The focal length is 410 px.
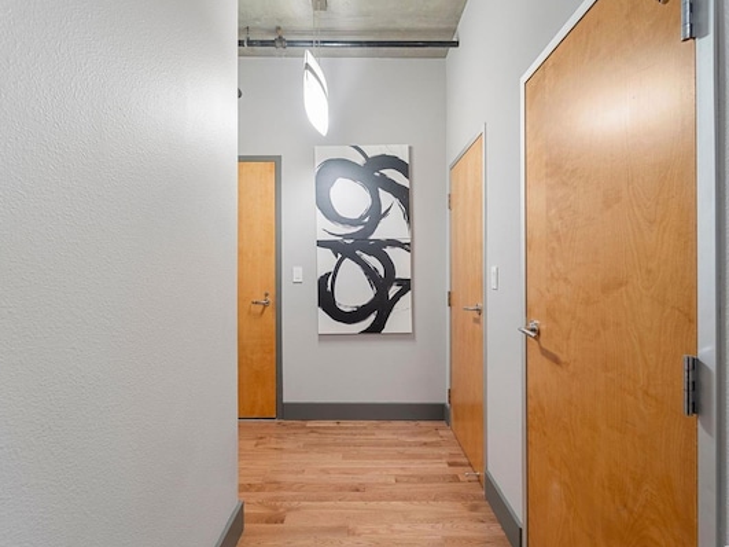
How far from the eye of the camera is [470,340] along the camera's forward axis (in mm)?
2495

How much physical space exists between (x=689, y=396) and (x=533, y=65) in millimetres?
1215

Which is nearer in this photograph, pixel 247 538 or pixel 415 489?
pixel 247 538

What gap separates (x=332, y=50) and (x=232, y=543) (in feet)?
10.2

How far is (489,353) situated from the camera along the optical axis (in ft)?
6.82

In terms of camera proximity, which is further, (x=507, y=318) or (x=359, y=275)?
(x=359, y=275)

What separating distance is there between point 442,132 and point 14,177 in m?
2.90

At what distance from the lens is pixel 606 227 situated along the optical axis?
41.8 inches

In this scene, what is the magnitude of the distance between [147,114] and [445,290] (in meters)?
2.48

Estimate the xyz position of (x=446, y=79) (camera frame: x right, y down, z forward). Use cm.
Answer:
(63, -148, 313)

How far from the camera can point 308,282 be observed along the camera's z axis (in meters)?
3.21

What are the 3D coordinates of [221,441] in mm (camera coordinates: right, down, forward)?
(-547, 646, 1611)

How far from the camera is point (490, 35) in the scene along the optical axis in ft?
6.70

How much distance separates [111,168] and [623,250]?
1209 millimetres

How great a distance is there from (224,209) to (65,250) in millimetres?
871

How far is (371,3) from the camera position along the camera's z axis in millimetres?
2537

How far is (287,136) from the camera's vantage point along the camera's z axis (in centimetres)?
319

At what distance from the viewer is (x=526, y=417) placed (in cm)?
158

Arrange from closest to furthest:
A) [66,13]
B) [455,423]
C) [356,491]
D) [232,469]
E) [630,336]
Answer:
[66,13] < [630,336] < [232,469] < [356,491] < [455,423]

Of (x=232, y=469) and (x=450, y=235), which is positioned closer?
(x=232, y=469)

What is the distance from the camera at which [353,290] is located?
10.4 feet

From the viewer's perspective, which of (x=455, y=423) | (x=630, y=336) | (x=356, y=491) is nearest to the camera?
(x=630, y=336)

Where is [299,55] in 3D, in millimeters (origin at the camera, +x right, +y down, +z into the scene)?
(-487, -1655, 3151)
